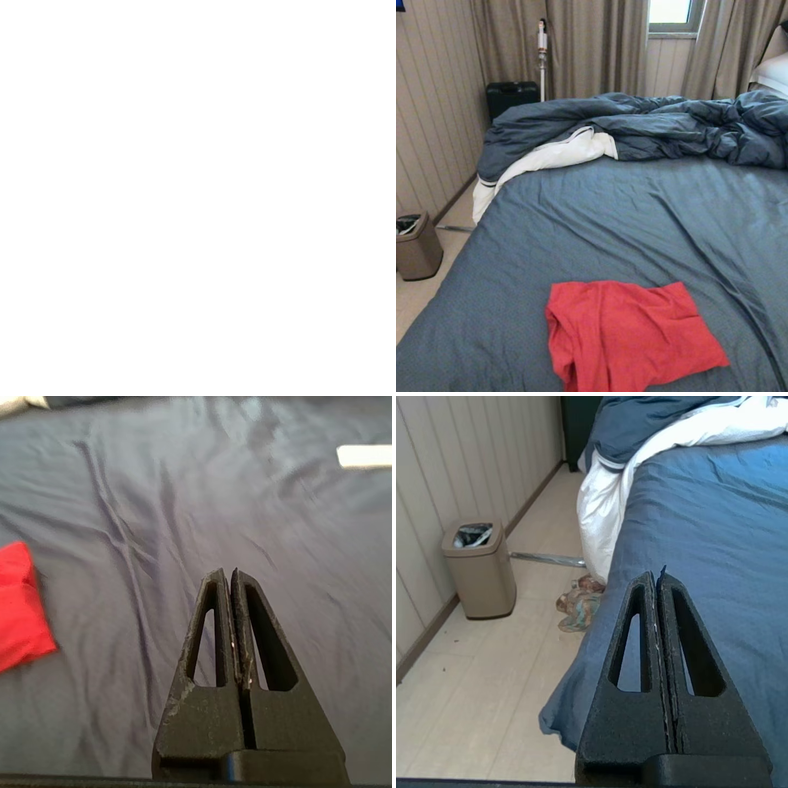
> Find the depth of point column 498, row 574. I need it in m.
1.29 m
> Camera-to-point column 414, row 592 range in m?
1.27 m
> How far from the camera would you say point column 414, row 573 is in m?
1.25 m
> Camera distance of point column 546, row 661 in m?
1.24 m
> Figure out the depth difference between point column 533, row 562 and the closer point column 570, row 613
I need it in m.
0.23 m
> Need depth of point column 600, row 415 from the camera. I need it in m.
1.03 m
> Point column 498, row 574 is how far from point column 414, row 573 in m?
0.27 m
